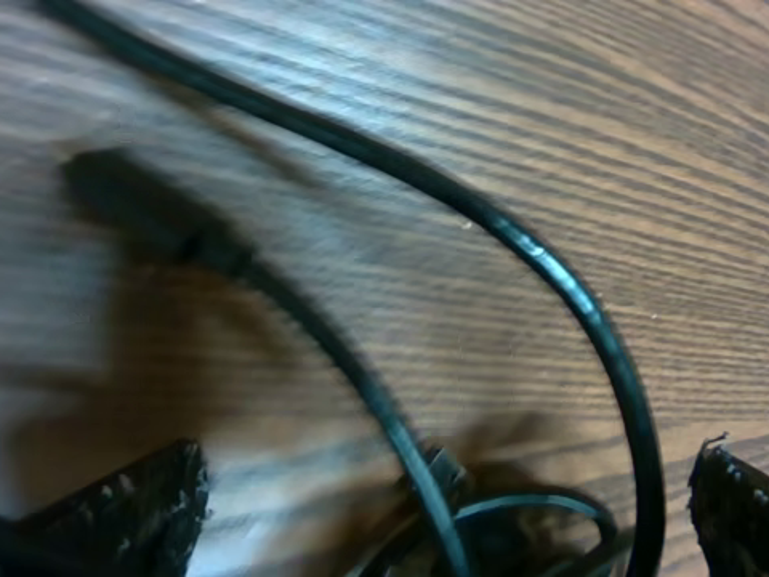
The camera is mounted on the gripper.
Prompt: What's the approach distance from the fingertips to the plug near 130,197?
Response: 1.7 centimetres

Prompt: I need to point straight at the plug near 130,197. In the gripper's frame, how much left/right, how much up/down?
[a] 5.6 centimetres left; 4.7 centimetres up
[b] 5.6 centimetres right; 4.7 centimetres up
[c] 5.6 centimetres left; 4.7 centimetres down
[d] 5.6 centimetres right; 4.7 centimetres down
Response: [a]

